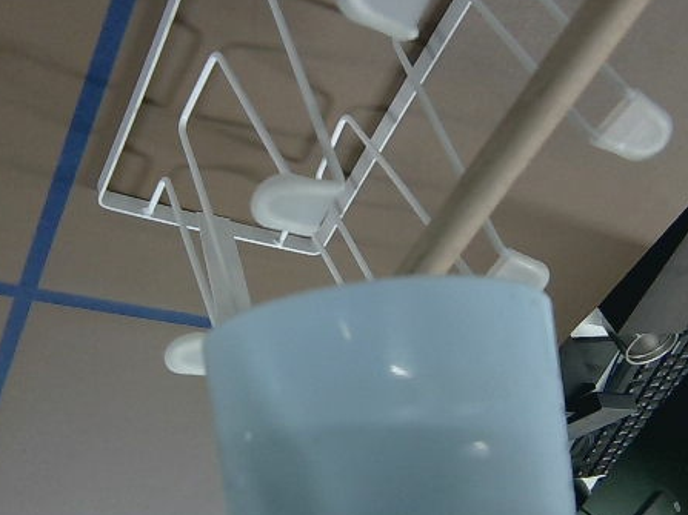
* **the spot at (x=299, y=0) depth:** 13.0 in
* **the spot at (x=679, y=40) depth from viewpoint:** 16.0 in
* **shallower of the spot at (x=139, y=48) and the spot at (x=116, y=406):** the spot at (x=139, y=48)
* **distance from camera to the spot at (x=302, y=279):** 17.8 in
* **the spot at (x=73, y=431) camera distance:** 19.5 in
